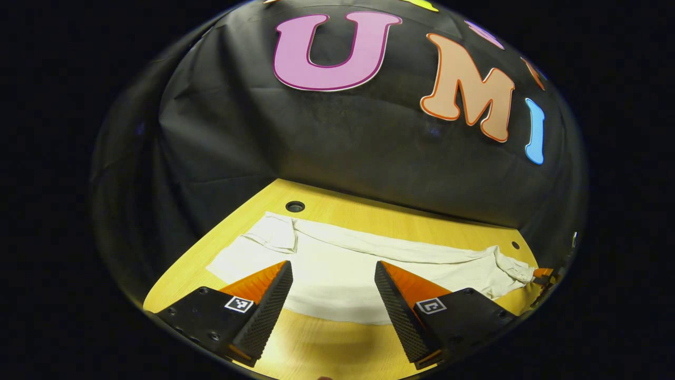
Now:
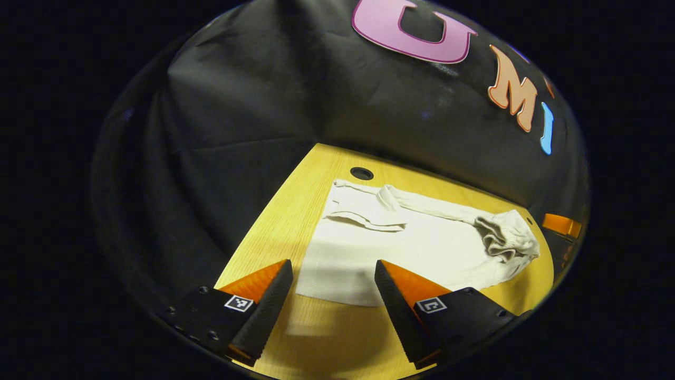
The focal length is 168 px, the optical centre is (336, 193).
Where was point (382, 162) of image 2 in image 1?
[325, 195]
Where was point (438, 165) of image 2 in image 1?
[381, 195]
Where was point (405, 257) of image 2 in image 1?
hidden
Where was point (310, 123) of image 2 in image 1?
[267, 164]
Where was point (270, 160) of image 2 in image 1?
[240, 192]
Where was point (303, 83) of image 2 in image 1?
[254, 133]
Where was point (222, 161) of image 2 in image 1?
[206, 192]
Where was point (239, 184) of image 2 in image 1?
[219, 208]
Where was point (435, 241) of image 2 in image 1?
[323, 268]
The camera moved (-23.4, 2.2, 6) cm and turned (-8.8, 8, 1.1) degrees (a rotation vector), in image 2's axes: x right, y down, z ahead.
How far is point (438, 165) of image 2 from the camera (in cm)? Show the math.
Same point in image 1: (381, 195)
Lens distortion: too large to triangulate
Depth by eye ≈ 41.9 cm
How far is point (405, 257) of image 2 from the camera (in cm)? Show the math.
Same point in image 1: hidden, so can't triangulate
Depth by eye ≈ 21.6 cm
